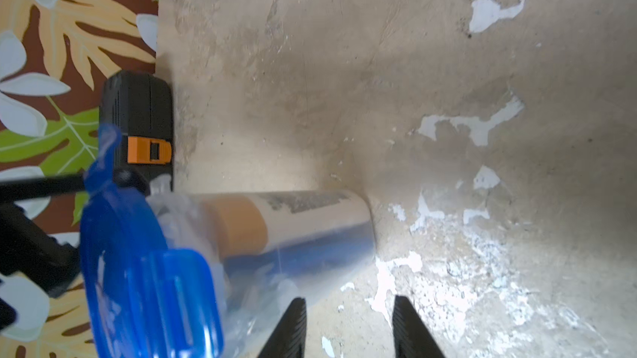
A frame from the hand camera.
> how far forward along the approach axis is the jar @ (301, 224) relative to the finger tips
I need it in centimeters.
About 5.0 centimeters
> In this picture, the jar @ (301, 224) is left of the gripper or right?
Left
